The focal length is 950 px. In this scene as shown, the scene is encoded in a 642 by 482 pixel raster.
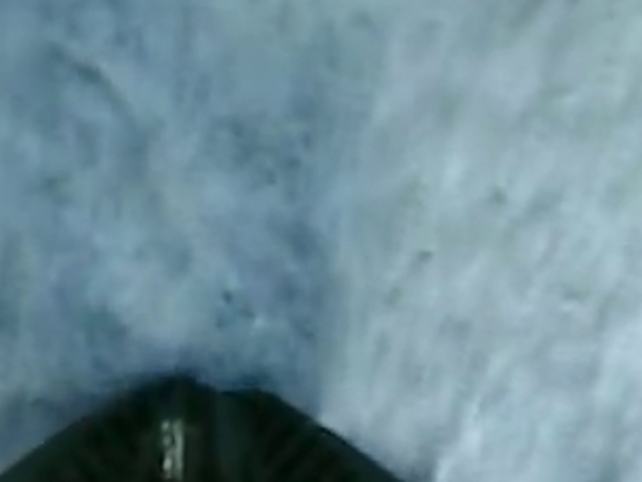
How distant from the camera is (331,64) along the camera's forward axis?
9.6 cm

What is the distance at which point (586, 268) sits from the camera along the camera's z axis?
4.22 inches

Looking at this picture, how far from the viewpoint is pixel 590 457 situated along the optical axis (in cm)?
11.9

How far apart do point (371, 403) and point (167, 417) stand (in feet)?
0.080

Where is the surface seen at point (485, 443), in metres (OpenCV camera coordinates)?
(0.020, 0.025, 0.118)

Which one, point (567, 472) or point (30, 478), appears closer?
point (30, 478)

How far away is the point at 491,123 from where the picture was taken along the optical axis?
0.326 feet

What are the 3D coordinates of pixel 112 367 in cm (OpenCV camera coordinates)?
(-2.5, 1.5, 11.3)

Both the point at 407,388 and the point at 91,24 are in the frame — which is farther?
the point at 407,388

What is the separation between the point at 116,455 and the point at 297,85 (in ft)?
0.144

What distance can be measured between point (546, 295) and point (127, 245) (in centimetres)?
4.7

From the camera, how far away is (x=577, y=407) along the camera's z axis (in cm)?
11.6

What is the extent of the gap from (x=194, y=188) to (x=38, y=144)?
0.68 inches

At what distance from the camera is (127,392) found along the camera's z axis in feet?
0.374

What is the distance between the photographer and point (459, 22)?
94mm

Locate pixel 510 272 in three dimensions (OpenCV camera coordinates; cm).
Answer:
(2.1, 0.3, 10.7)

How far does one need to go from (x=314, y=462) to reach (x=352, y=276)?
0.021 meters

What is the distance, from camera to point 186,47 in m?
0.095

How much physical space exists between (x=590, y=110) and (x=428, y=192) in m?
0.018

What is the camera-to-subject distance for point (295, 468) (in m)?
0.102
